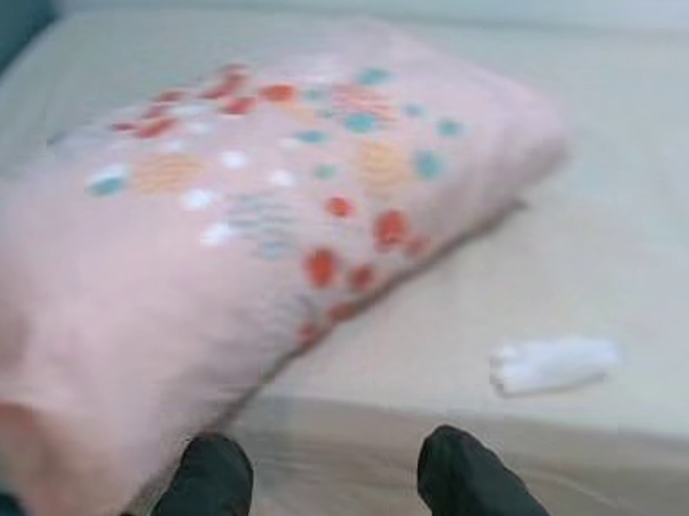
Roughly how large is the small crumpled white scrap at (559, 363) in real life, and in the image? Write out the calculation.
Real span ≈ 11.3 cm
Opposite edges: (492, 371), (620, 357)
Span in pixels = √((620 - 492)² + (371 - 357)²) = 129 px
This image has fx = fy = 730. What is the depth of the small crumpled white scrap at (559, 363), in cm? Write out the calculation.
Depth = focal length × real span / span in pixels = 730 × 11.3 / 129 = 63.9 cm
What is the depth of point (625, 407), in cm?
58.0
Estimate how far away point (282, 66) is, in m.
0.67
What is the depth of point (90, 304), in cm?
49.3
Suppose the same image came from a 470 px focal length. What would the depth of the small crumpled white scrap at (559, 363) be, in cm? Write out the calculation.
Depth = focal length × real span / span in pixels = 470 × 11.3 / 129 = 41.2 cm
